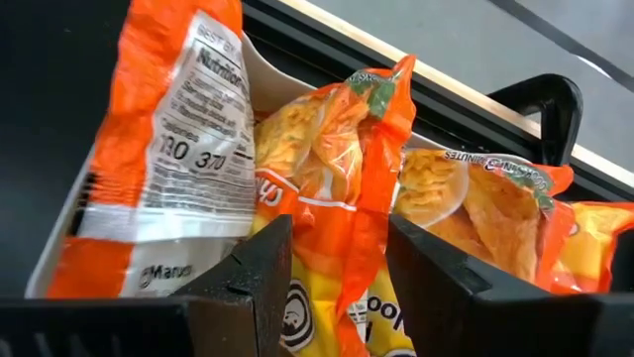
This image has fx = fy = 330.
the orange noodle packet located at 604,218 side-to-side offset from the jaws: right 101 mm
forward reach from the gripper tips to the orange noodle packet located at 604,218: 15 mm
